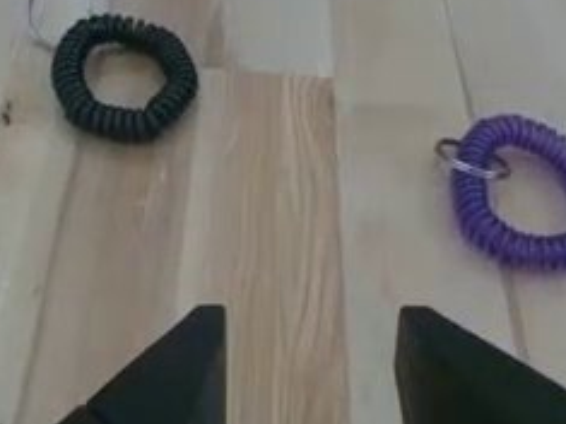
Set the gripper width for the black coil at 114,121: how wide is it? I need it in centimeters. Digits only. 4.6
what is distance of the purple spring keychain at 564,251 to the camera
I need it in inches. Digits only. 8.3
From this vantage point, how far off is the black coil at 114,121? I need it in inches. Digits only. 9.1
